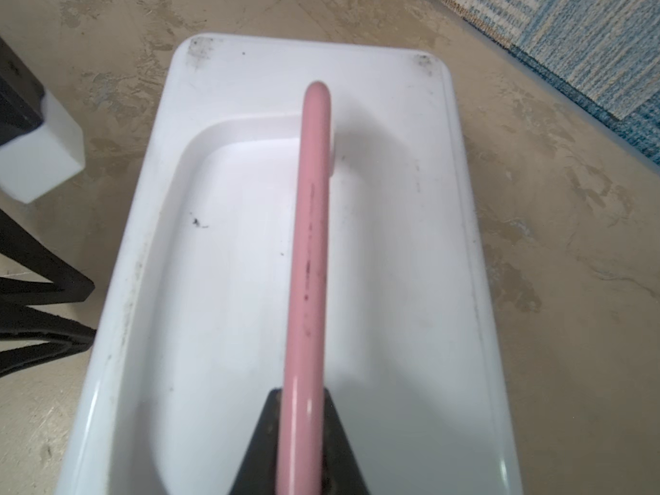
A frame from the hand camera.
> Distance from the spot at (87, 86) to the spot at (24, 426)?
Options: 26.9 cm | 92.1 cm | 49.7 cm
26.9 cm
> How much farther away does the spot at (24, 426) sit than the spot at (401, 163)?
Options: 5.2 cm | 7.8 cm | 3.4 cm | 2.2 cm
5.2 cm
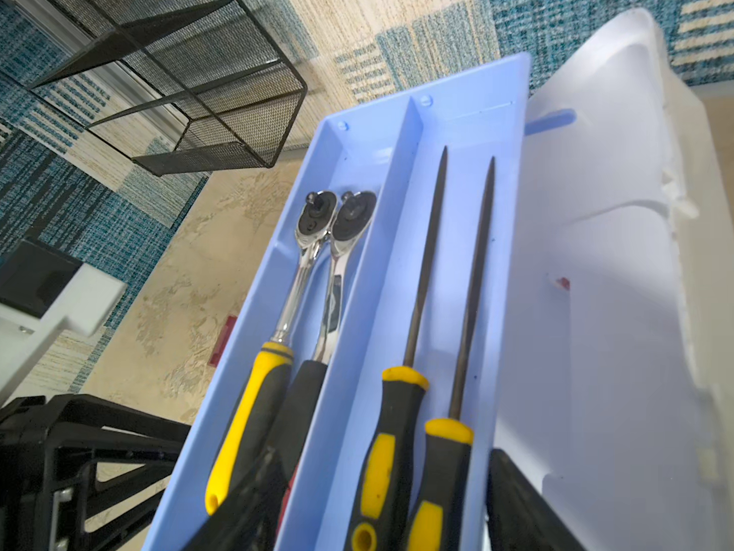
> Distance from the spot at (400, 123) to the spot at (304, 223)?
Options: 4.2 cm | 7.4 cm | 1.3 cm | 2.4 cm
7.4 cm
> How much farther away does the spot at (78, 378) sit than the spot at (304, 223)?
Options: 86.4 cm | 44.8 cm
44.8 cm
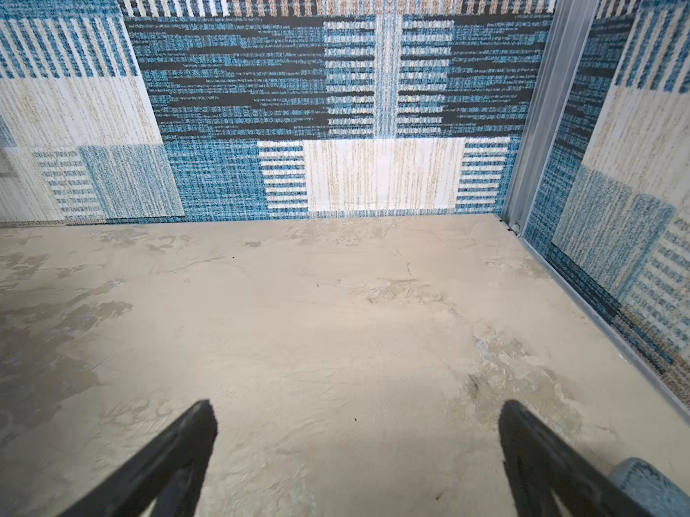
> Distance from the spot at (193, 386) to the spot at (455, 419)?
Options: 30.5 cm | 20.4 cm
20.4 cm
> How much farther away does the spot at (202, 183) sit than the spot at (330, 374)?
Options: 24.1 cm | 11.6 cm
24.1 cm
